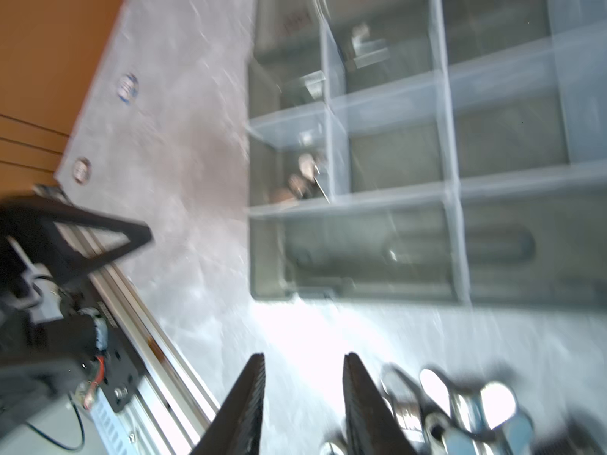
(1) What's the camera depth reading for the spot at pixel (401, 400)? [centimetres]
Solution: 19.8 centimeters.
(2) Estimate the distance from the camera to the spot at pixel (183, 368). [centimetres]
Solution: 30.8 centimeters.
(3) quick check: the spot at pixel (120, 310) or the spot at pixel (490, 331) closer to cam?
Solution: The spot at pixel (490, 331).
(4) Calculate the distance from the spot at pixel (443, 414) to the spot at pixel (401, 400). [centimetres]
Solution: 2.9 centimeters.
(5) Depth estimate for the spot at pixel (443, 414), please. [centimetres]
Solution: 17.9 centimeters.
(6) Which one is deeper in the image, the spot at pixel (168, 73) or the spot at pixel (377, 42)?
Solution: The spot at pixel (168, 73).
(7) In three-dimensional space, how far apart are the spot at pixel (490, 331) and the spot at pixel (377, 42)? [centimetres]
Solution: 22.6 centimeters.
